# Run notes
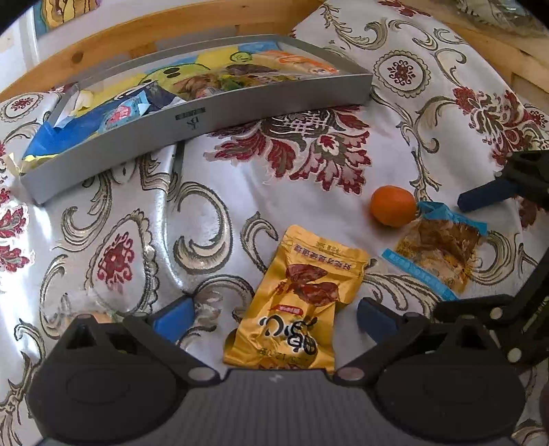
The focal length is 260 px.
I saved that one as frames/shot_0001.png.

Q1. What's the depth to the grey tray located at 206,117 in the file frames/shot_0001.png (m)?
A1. 0.180 metres

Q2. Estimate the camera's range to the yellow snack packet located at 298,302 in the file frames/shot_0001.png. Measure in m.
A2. 0.148 metres

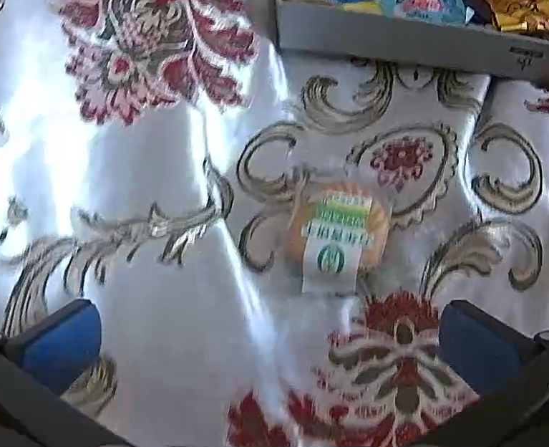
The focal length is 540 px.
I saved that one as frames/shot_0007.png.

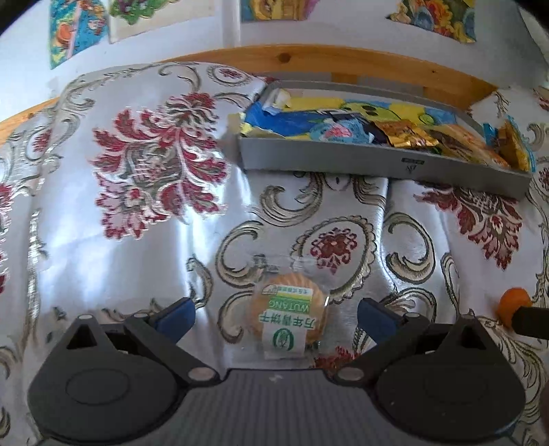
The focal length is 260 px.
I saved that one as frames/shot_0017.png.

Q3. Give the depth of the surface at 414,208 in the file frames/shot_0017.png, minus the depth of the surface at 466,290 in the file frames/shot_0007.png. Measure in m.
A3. -0.053 metres

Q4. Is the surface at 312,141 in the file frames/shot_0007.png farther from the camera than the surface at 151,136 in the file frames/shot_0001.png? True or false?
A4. true

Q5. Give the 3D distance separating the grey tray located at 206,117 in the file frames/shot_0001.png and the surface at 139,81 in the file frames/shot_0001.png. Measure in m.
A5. 0.224 metres

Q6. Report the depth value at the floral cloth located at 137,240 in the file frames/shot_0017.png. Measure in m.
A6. 0.178 metres

